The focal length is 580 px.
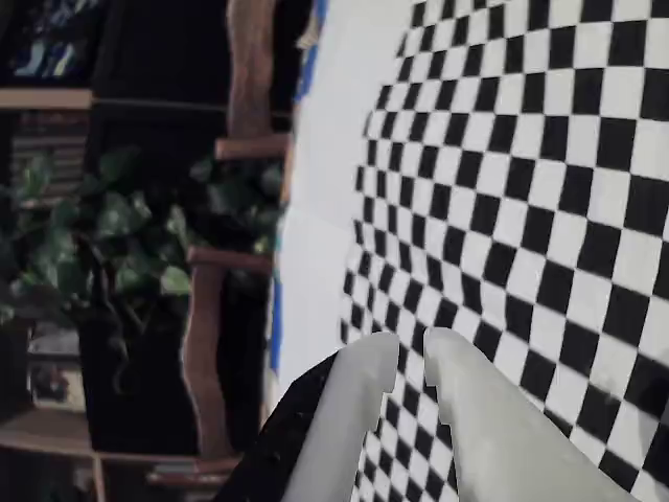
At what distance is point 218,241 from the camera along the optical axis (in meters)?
1.088

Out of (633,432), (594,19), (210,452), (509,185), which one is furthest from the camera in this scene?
(210,452)

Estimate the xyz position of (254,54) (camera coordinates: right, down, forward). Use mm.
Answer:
(-155, -245, 685)

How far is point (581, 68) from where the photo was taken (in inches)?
8.28

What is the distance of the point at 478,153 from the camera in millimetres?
283

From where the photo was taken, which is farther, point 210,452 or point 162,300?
point 162,300

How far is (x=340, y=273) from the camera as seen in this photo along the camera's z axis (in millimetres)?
463

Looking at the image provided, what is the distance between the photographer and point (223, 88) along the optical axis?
1152 millimetres

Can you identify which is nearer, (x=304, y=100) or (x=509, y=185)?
(x=509, y=185)

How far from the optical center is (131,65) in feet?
3.553

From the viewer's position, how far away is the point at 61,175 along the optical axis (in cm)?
127.7

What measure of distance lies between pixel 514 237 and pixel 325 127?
315 millimetres

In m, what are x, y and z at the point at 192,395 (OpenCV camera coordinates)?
(-0.298, 0.243, 0.866)

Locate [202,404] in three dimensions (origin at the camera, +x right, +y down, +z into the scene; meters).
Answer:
(-0.282, 0.256, 0.865)

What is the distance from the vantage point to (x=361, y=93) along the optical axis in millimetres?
444

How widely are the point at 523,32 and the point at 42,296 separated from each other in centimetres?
102.2

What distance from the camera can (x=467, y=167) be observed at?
0.958 ft

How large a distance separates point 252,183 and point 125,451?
74.7cm

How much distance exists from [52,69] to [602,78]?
1.537 metres

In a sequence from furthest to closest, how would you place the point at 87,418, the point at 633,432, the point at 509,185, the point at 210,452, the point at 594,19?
the point at 87,418 > the point at 210,452 > the point at 509,185 > the point at 594,19 > the point at 633,432

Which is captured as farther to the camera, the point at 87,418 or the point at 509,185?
the point at 87,418

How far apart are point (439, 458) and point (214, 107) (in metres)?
1.023

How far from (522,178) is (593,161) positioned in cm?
4.7
